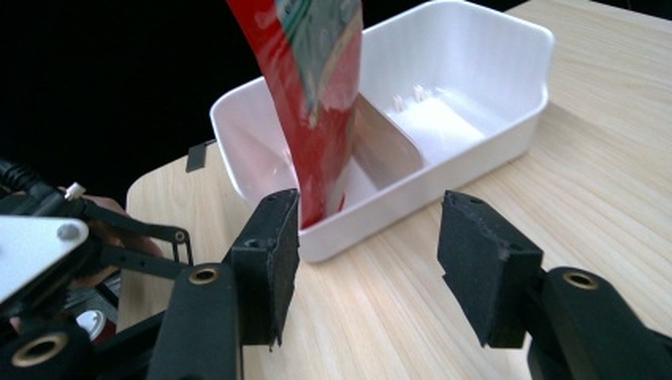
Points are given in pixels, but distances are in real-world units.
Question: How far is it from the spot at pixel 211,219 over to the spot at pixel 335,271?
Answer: About 14.4 cm.

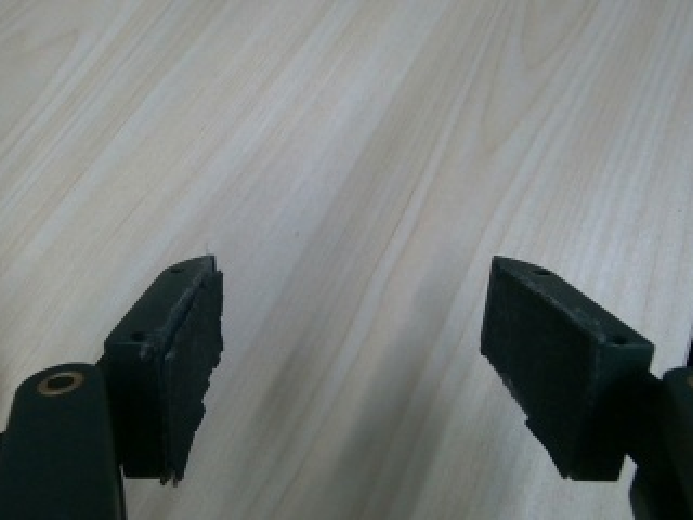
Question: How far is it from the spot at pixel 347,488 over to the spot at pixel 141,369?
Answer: About 7.7 cm.

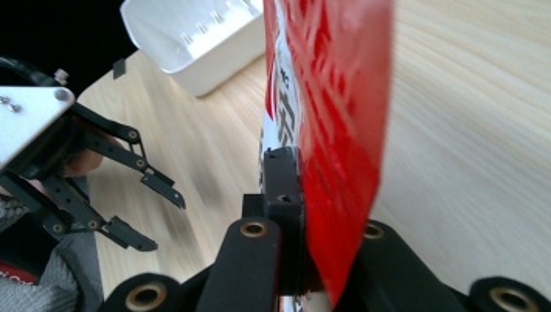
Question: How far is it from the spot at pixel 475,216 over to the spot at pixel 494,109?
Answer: About 8.3 cm.

